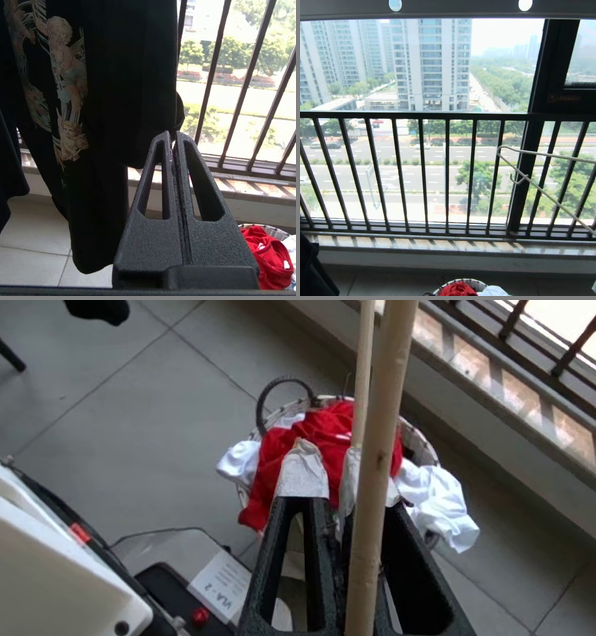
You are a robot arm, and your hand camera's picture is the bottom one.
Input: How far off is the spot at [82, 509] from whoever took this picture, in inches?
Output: 52.2in
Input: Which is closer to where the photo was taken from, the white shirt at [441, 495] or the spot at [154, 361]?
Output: The white shirt at [441, 495]
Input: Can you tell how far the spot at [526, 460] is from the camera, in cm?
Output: 120.5cm
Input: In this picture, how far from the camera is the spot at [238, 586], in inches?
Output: 39.5in
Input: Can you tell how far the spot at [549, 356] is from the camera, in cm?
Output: 110.8cm
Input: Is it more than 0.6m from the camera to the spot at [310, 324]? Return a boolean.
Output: True
